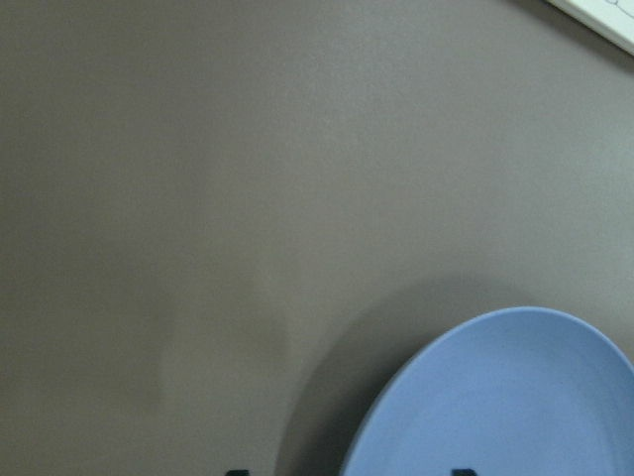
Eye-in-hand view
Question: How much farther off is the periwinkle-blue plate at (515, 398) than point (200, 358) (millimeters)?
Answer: 59 millimeters

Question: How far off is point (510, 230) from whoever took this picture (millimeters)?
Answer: 272 millimeters

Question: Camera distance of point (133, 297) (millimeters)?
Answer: 190 millimeters

